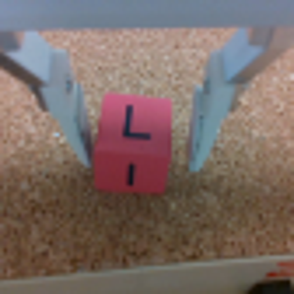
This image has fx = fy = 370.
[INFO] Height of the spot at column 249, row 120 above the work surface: 0 centimetres
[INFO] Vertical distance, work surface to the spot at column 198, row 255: 0 centimetres
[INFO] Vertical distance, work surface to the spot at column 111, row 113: 2 centimetres
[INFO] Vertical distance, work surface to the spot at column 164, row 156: 2 centimetres
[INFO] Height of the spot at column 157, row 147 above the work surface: 2 centimetres
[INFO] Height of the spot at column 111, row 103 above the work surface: 2 centimetres
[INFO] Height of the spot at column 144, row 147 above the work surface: 2 centimetres
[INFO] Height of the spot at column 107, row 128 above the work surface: 2 centimetres
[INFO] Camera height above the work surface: 17 centimetres
